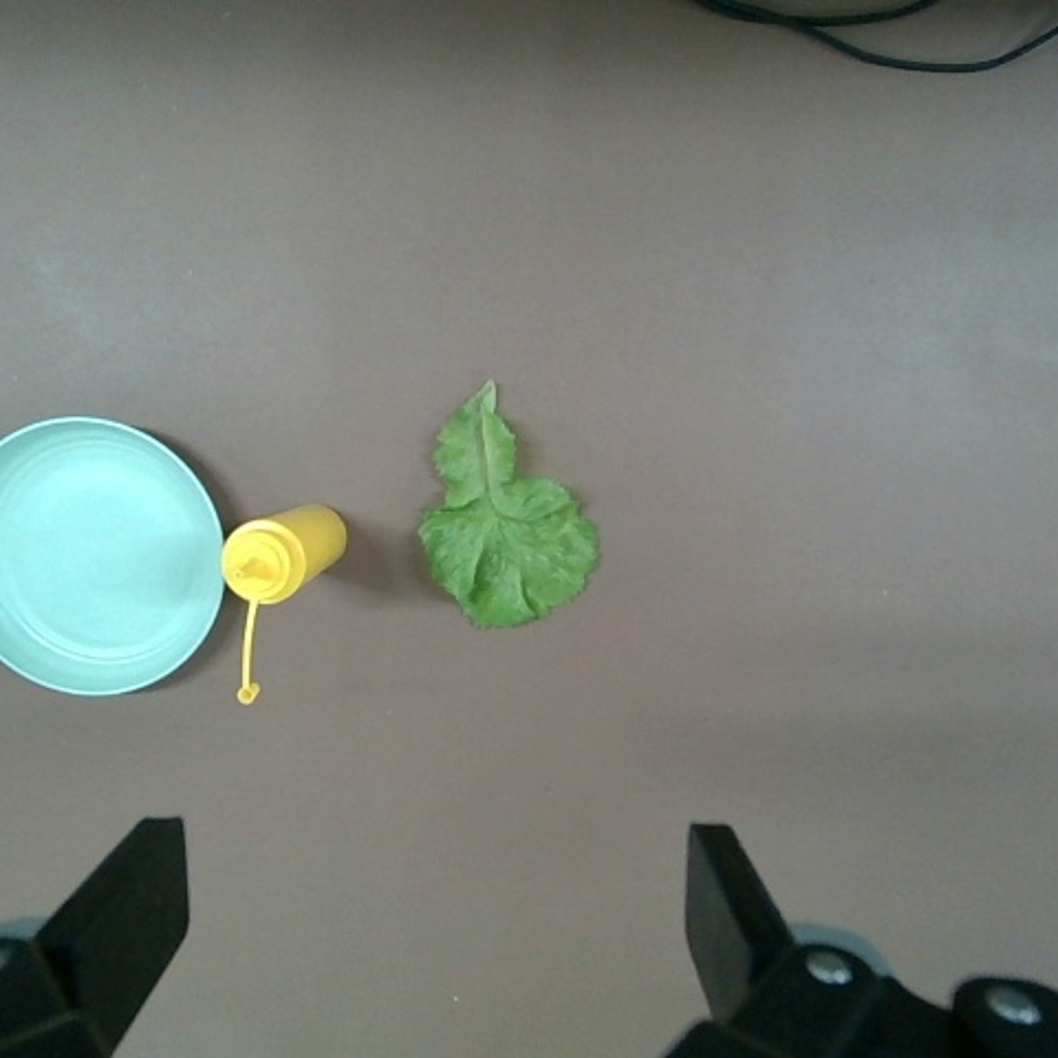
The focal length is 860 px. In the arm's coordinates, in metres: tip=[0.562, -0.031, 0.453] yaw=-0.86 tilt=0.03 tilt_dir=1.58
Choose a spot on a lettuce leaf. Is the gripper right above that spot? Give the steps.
Lettuce leaf: at (512, 549)
Going straight down, the gripper lands at: (497, 558)
Error right in the picture ≈ 0.011 m
Error up in the picture ≈ 0.006 m
Picture right, in the arm's axes = (cos(yaw), sin(yaw)) = (cos(-0.86), sin(-0.86)) = (0.652, -0.758)
Picture up, in the arm's axes = (-sin(yaw), cos(yaw)) = (0.758, 0.652)
Move = error right * picture right + error up * picture up = 0.011 * (0.652, -0.758) + 0.006 * (0.758, 0.652) = (0.012, -0.004) m
New position = tip + move = (0.562, -0.031) + (0.012, -0.004) = (0.574, -0.035) m
Distance to move = sqrt(0.012^2 + (-0.004)^2) = 0.013 m
Lined up (within 0.02 m)? 0.013 < 0.02, so yes
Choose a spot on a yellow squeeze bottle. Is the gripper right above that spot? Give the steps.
Yellow squeeze bottle: at (272, 556)
Going straight down, the gripper lands at: (497, 558)
Error right in the picture ≈ -0.119 m
Error up in the picture ≈ 0.020 m
Picture right, in the arm's axes = (cos(yaw), sin(yaw)) = (cos(-0.86), sin(-0.86)) = (0.652, -0.758)
Picture up, in the arm's axes = (-sin(yaw), cos(yaw)) = (0.758, 0.652)
Move = error right * picture right + error up * picture up = -0.119 * (0.652, -0.758) + 0.020 * (0.758, 0.652) = (-0.062, 0.103) m
New position = tip + move = (0.562, -0.031) + (-0.062, 0.103) = (0.500, 0.072) m
Distance to move = sqrt((-0.062)^2 + 0.103^2) = 0.120 m
Lined up (within 0.02 m)? 0.120 >= 0.02, so no
